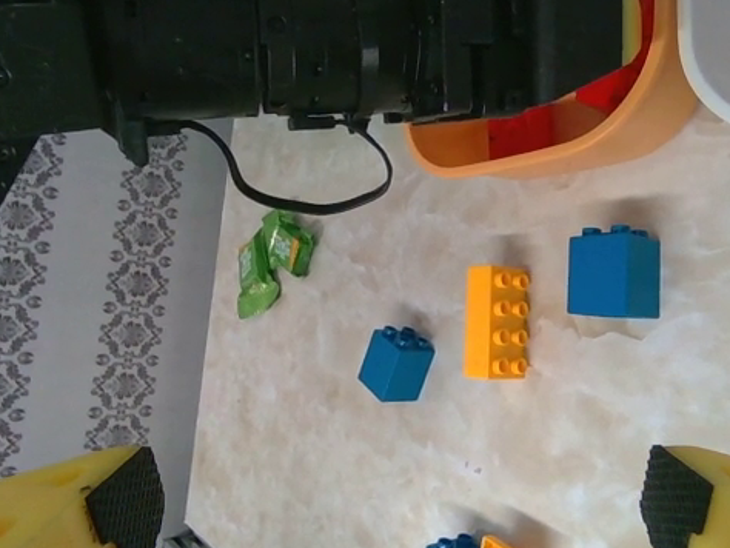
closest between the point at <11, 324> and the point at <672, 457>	The point at <672, 457>.
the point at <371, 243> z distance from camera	48.3 cm.
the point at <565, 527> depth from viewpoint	31.7 cm.
